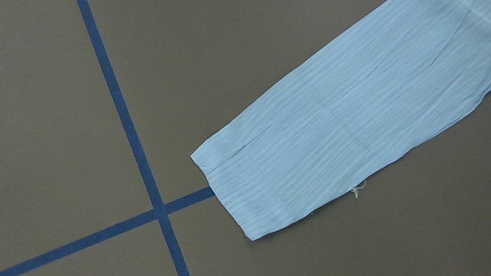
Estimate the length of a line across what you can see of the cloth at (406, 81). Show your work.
Real size: about 13.1 cm
Edges: (355, 24), (447, 126)
Size in pixels = sqrt((447 - 355)^2 + (126 - 24)^2) = 137 px
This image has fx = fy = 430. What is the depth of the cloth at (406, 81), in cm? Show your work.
Depth = focal length * real size / size in pixels = 430 * 13.1 / 137 = 41.1 cm
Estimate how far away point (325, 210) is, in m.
0.404
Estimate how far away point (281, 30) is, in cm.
42.1
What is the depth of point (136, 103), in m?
0.416
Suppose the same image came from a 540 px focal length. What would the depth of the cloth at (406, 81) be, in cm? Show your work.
Depth = focal length * real size / size in pixels = 540 * 13.1 / 137 = 51.6 cm
